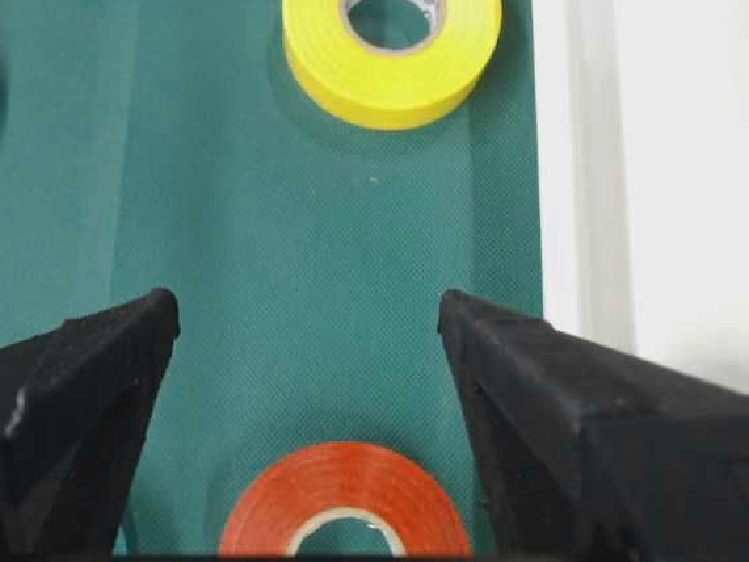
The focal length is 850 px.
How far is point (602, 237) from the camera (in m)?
0.287
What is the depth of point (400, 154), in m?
0.292
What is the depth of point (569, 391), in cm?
9.9
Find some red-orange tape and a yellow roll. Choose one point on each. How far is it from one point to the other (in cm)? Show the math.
Red-orange tape: at (327, 481), depth ≈ 25.1 cm
Yellow roll: at (374, 87), depth ≈ 27.9 cm
Offset in the image plane ≈ 12.3 cm
Depth offset = 27.9 - 25.1 = 2.8 cm
Distance = √(offset in the image plane² + depth offset²) = √(12.3² + 2.8²) = 12.6 cm
